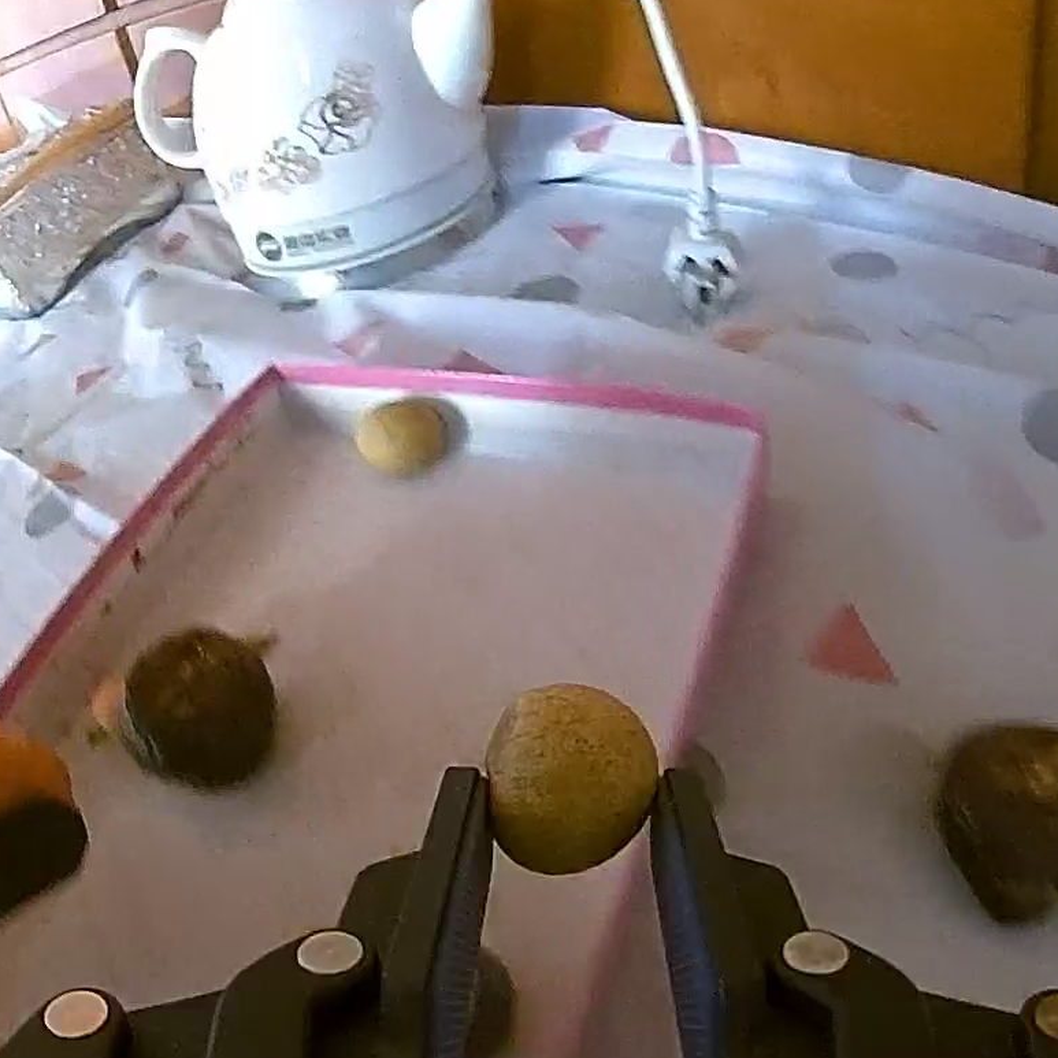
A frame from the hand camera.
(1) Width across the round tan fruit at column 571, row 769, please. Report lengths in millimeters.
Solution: 24 mm
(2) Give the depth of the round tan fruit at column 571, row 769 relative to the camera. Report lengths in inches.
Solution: 4.3 in
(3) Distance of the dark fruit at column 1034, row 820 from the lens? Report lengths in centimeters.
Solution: 15.6 cm
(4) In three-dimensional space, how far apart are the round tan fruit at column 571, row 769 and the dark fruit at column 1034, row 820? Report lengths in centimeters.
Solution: 11.4 cm
